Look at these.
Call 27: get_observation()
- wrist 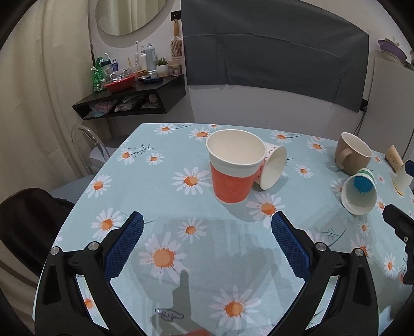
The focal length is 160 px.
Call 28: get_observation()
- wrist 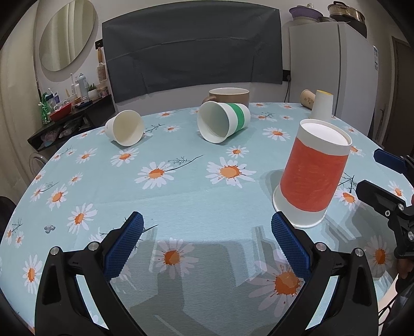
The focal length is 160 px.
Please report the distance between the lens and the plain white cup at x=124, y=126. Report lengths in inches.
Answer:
11.3 inches
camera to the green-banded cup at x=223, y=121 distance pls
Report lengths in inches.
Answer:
11.5 inches
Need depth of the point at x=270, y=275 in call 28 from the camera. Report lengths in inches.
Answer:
4.0 inches
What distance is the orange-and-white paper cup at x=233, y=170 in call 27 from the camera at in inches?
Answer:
6.6 inches
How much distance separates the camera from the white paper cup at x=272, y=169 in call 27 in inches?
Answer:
9.6 inches
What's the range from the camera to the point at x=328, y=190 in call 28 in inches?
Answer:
4.3 inches
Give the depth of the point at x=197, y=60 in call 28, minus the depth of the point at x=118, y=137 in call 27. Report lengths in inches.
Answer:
-12.5 inches
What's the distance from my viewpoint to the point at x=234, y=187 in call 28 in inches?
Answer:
7.5 inches
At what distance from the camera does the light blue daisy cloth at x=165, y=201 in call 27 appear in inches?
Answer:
9.1 inches
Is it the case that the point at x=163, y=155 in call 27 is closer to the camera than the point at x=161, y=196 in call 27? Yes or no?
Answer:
no
